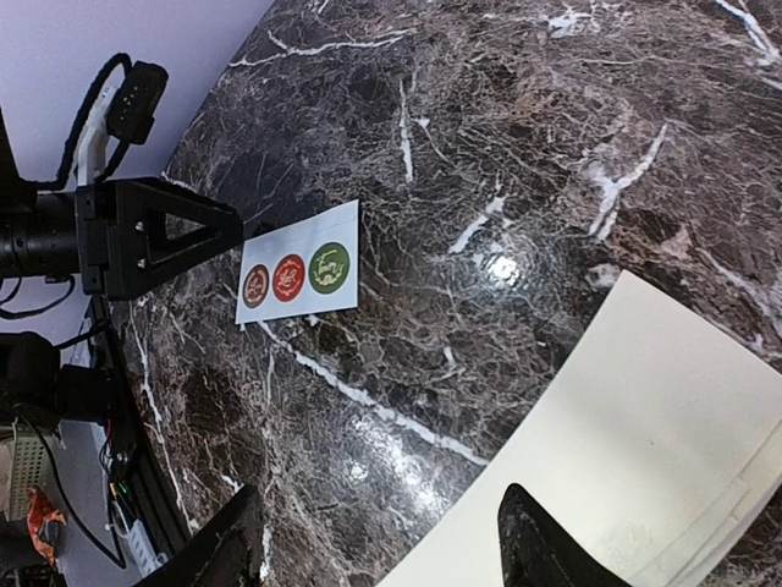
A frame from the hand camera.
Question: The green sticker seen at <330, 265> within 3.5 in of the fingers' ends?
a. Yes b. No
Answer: b.

